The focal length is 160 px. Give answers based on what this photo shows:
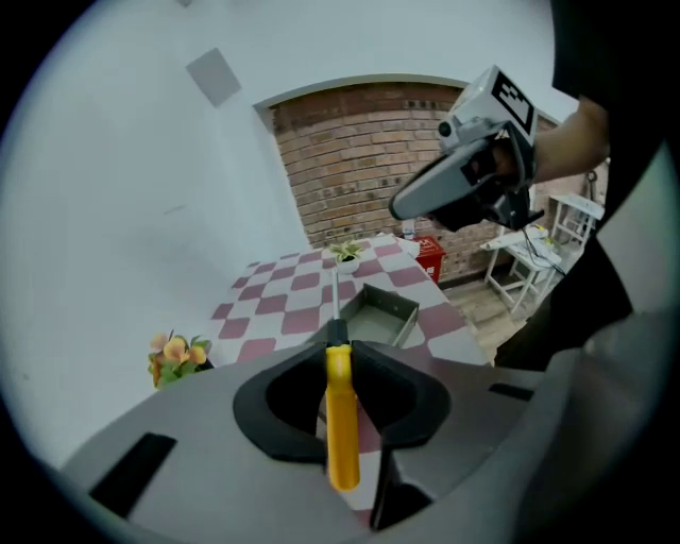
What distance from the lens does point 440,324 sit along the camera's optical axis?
24.2 centimetres

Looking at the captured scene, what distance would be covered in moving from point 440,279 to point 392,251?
1022mm

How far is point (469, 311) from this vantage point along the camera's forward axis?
3.478 ft

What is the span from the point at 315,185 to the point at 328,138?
0.246m

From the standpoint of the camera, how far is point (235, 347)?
28.2 cm

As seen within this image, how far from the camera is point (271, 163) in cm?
60.2

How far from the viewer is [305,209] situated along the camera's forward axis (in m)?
0.835

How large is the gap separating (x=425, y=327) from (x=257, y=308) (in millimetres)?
378

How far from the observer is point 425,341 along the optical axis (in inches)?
8.87

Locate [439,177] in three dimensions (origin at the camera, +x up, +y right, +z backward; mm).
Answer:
(73, 80, -105)

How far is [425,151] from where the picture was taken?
27.00 inches

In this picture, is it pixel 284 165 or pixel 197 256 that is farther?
pixel 284 165

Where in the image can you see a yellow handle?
[341,420]

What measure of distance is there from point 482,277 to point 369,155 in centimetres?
150.8

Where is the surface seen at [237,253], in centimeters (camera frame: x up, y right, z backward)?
(5.9, -37.8, -53.6)

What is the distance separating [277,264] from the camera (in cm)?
55.4

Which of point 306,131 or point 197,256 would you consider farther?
point 306,131

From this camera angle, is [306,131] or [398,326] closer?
[398,326]
